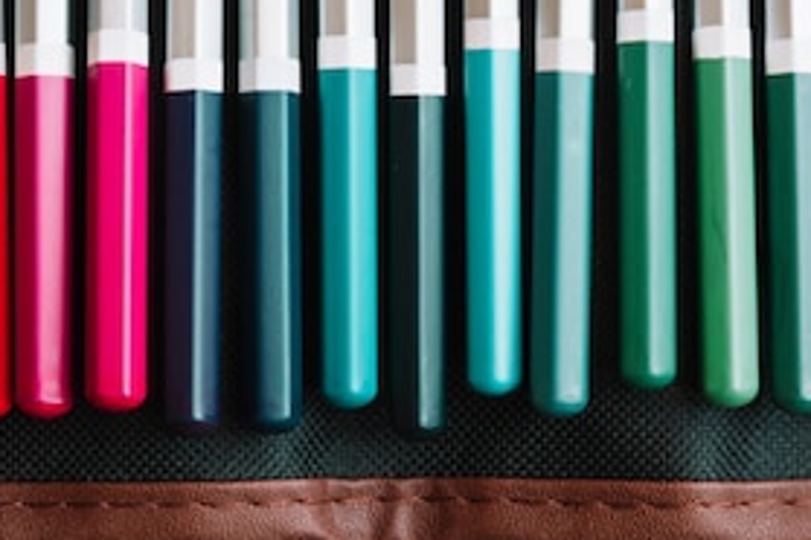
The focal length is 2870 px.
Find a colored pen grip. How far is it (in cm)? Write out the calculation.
Location: (728, 230)
Endpoints: (722, 59), (731, 407)
Span in the image = sqrt((731 - 722)**2 + (407 - 59)**2) = 348 px
True span ~ 4.3 cm
Depth = focal length * true span / span in the image = 2870 * 4.3 / 348 = 35.5 cm
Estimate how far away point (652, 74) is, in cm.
35.3
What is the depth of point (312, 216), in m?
0.358
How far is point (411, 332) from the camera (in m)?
0.355
